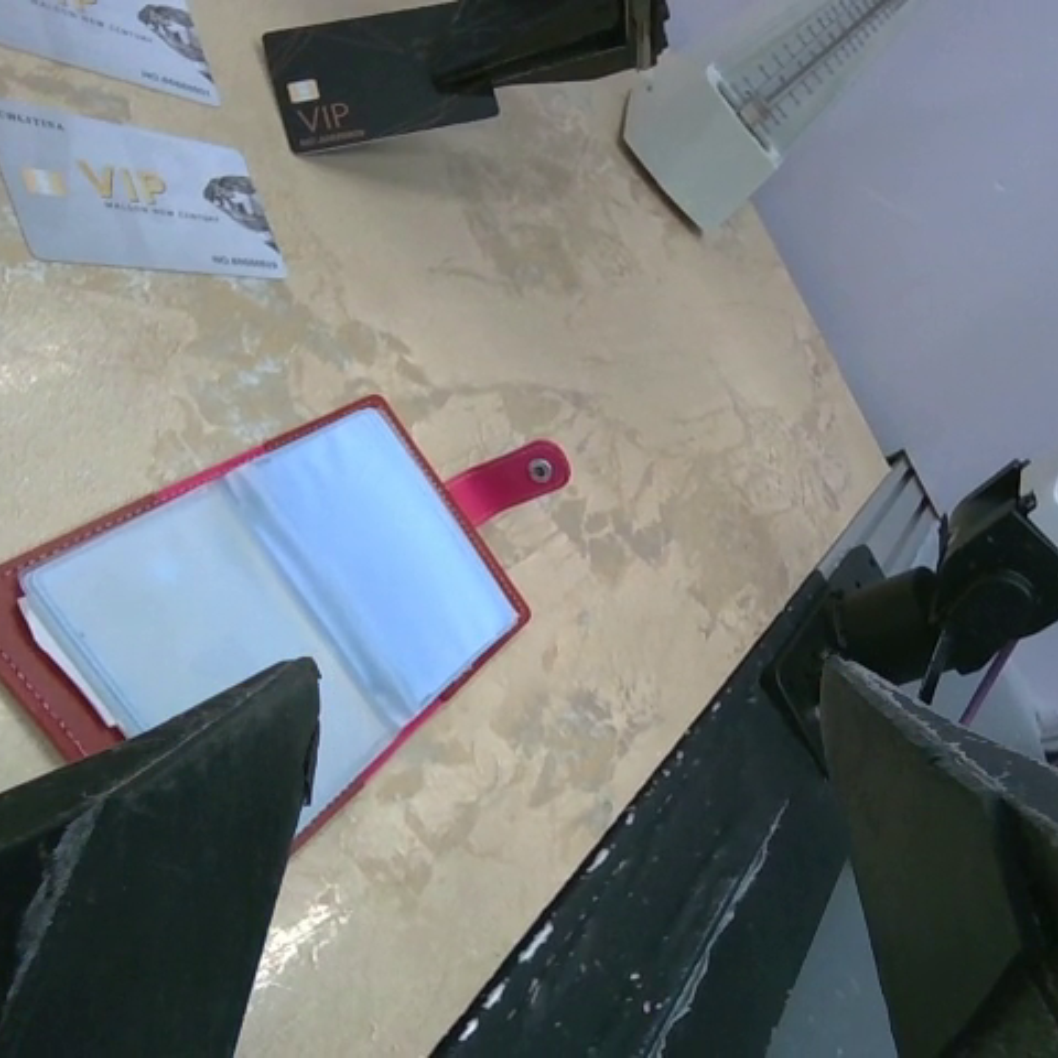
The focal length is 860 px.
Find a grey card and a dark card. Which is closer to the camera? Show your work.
Grey card: at (106, 192), depth ≈ 26.7 cm
Dark card: at (351, 78), depth ≈ 34.0 cm
Comparison: 26.7 < 34.0
Closer: grey card
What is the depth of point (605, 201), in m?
0.523
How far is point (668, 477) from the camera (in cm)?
46.4
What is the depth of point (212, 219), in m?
0.295
